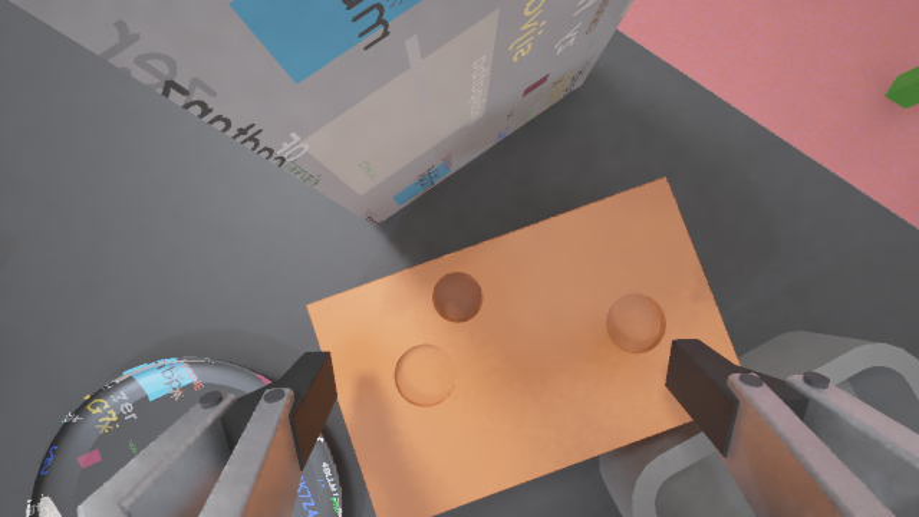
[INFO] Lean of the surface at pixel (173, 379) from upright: 75°
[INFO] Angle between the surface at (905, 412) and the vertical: 0°
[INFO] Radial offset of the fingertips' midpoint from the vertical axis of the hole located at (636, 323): 2.1 inches
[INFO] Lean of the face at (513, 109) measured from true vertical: 0°
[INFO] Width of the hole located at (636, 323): 0.8 inches
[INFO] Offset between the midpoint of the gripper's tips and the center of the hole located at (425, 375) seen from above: 1.0 inches
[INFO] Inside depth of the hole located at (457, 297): 0.5 inches
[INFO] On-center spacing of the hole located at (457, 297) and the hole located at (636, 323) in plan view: 2.5 inches
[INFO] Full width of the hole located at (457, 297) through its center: 0.7 inches
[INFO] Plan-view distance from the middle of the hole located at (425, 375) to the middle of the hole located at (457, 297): 1.2 inches
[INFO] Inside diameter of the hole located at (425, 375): 0.9 inches
